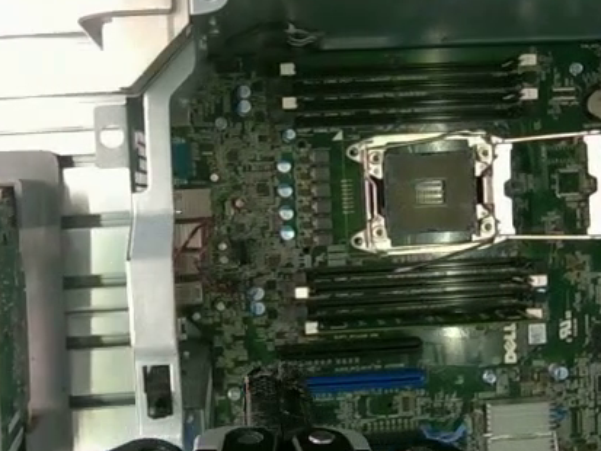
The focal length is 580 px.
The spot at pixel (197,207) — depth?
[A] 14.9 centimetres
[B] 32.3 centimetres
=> [B] 32.3 centimetres
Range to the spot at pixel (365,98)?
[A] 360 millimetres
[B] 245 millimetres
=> [A] 360 millimetres
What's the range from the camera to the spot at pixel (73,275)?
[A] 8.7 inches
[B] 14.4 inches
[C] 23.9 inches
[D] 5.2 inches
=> [B] 14.4 inches
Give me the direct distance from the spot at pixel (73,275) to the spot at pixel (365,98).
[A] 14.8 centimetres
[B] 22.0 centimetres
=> [B] 22.0 centimetres
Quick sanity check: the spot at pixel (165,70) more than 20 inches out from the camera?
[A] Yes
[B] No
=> [B] No
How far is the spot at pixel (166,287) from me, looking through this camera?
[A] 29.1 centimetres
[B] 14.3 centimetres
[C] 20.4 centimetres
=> [C] 20.4 centimetres
